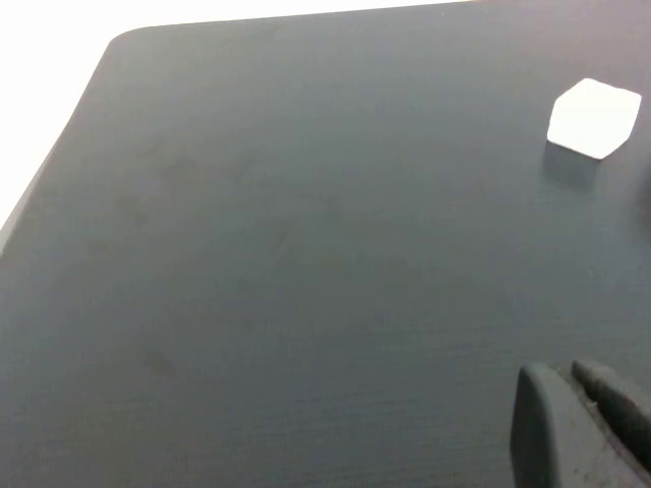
Let me know the depth of the point at column 168, row 89. [cm] Answer in JSON.
Answer: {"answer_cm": 46.9}
Estimate how far from the lens the white cube located at column 593, row 117 is. [cm] Answer in JSON.
Answer: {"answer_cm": 34.9}
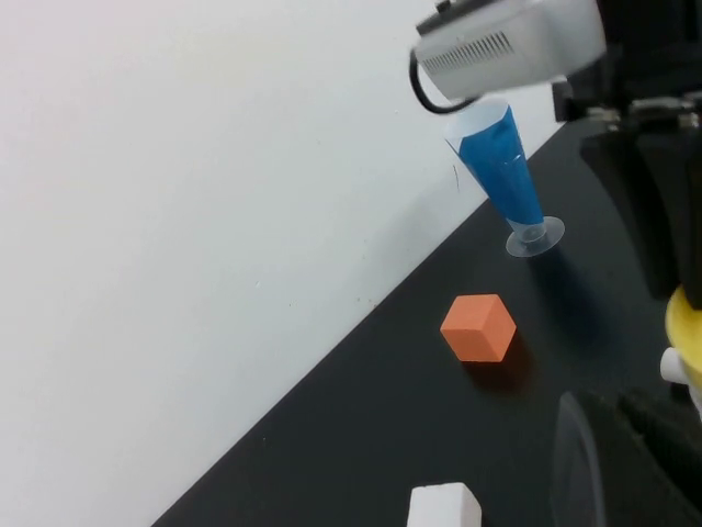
Let me know the depth of the orange cube located at column 479, row 327. [cm] Answer in JSON.
Answer: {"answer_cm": 49.9}
Estimate how far from the lens the point at column 187, row 438 is. [cm] Answer in JSON.
Answer: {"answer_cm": 58.7}
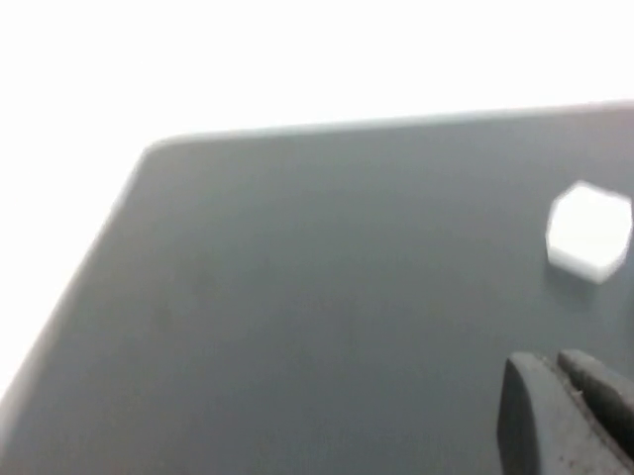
Let me know the depth of the white cube located at column 589, row 231. [cm] Answer in JSON.
Answer: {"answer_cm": 37.7}
Estimate how far from the lens the point at column 433, row 330 is. [cm] Answer in JSON.
Answer: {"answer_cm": 35.2}
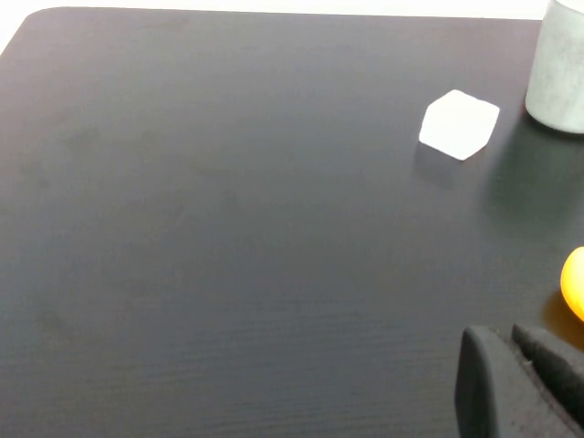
Let me know the depth of the point at column 194, row 43. [cm] Answer in JSON.
Answer: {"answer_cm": 49.7}
Estimate how far from the lens the white cube located at column 458, row 123 is. [cm] Answer in JSON.
Answer: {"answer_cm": 36.1}
